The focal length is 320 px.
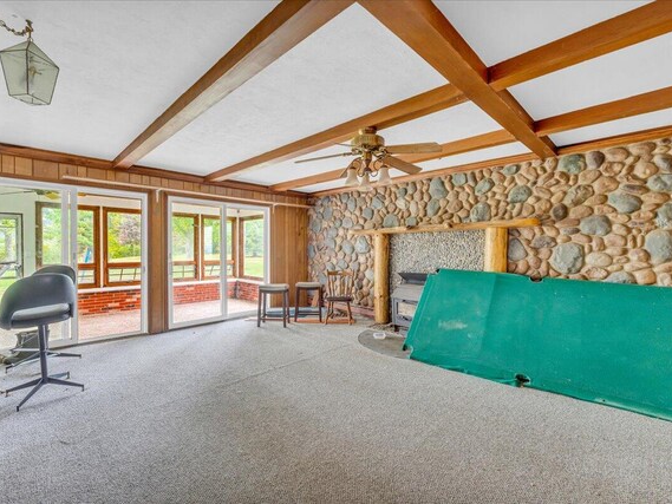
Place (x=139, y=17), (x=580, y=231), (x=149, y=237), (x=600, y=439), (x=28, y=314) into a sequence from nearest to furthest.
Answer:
(x=139, y=17) < (x=600, y=439) < (x=28, y=314) < (x=580, y=231) < (x=149, y=237)

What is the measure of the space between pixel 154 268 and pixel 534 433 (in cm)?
473

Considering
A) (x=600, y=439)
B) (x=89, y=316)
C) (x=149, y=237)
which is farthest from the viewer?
(x=89, y=316)

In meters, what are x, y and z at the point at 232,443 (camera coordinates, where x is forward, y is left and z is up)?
(2.03, 0.66, -1.22)

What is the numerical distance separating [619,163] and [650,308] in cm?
143

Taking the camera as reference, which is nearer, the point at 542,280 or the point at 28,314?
the point at 28,314

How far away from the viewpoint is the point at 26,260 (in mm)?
3723

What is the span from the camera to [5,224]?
11.7 feet

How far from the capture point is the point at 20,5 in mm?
1427

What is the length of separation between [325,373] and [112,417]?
1743 mm

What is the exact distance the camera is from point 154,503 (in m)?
1.55

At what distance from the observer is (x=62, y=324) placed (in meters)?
3.94

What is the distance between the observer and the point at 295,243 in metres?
6.37

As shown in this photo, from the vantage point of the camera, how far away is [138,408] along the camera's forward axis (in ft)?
8.05

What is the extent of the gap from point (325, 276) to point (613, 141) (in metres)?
4.58

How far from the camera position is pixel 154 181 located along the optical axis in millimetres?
4516

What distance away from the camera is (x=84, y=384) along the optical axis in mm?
2856

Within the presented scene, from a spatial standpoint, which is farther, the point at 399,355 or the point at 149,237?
the point at 149,237

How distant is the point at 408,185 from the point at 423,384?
3.04 m

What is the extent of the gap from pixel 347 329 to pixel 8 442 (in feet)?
11.7

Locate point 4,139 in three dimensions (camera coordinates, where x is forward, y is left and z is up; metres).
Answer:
(3.29, 3.43, 1.16)

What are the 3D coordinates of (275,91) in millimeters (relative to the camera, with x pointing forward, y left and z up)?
(2226, 421, 1124)
